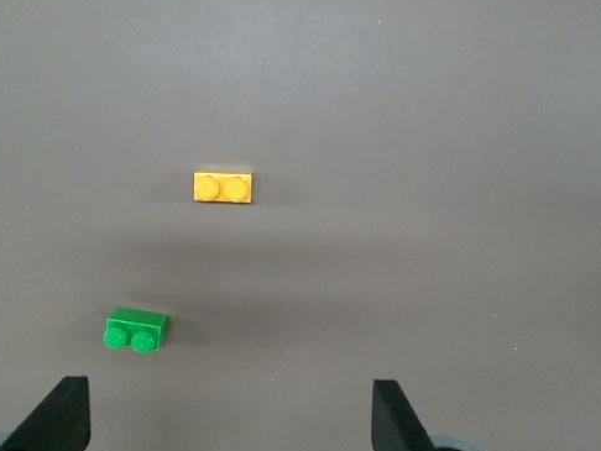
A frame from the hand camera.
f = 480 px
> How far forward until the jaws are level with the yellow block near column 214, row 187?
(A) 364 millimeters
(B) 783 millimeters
A
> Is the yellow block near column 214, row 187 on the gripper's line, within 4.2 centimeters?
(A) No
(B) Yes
A
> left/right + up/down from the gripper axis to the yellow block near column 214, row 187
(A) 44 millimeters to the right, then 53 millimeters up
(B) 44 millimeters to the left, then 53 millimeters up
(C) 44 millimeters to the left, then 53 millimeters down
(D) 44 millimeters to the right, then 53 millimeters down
B
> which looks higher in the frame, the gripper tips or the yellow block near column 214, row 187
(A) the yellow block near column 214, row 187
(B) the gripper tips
A
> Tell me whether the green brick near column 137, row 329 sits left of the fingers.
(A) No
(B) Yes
B
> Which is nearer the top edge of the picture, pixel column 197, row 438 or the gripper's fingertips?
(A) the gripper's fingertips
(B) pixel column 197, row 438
A
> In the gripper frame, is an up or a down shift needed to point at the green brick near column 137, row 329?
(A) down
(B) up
A
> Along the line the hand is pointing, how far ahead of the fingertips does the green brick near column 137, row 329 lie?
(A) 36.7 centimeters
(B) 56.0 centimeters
A
